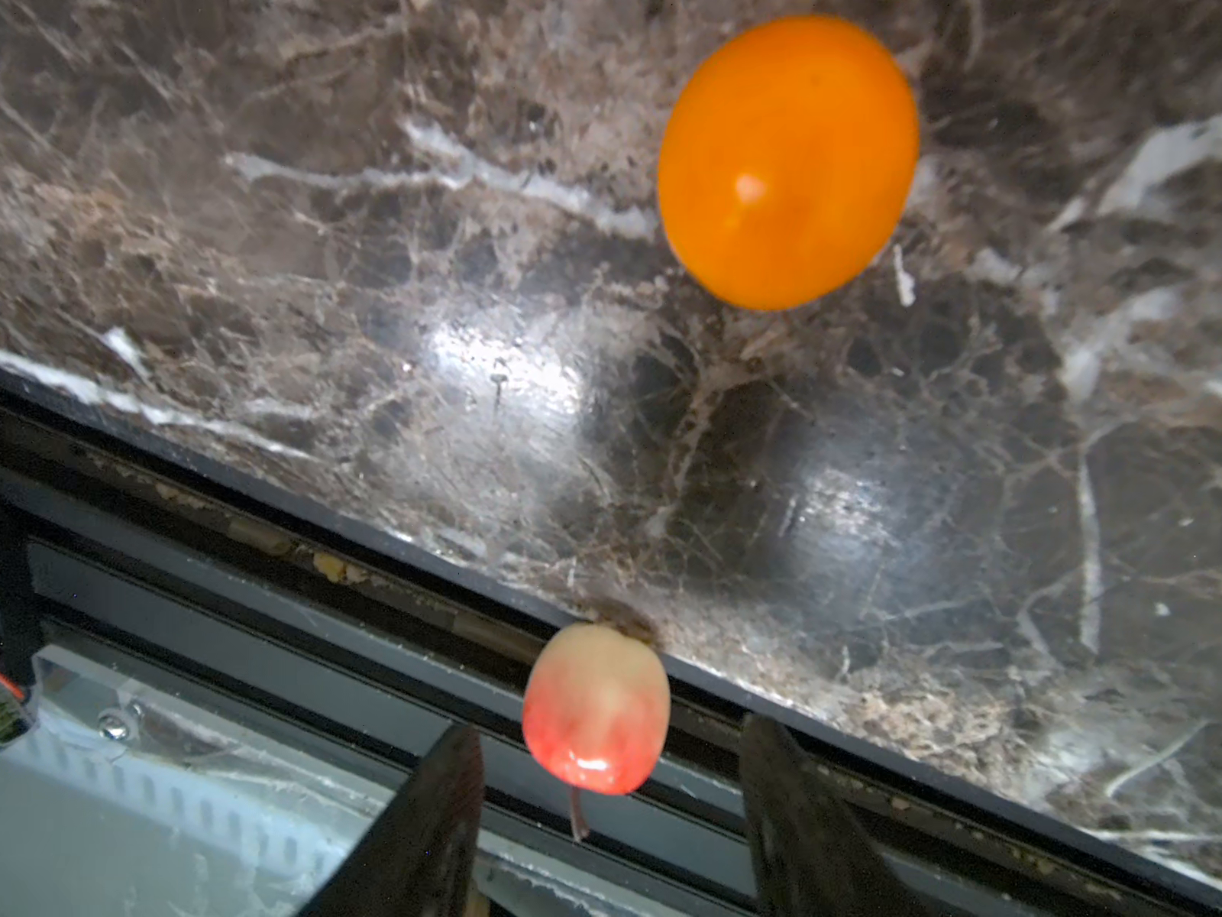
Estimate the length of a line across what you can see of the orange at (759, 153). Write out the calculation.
True size ~ 3.1 cm
Edges: (666, 126), (906, 197)
Apparent size = sqrt((906 - 666)**2 + (197 - 126)**2) = 250 px
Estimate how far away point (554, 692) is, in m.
0.12
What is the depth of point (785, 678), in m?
0.12
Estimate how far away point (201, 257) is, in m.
0.11
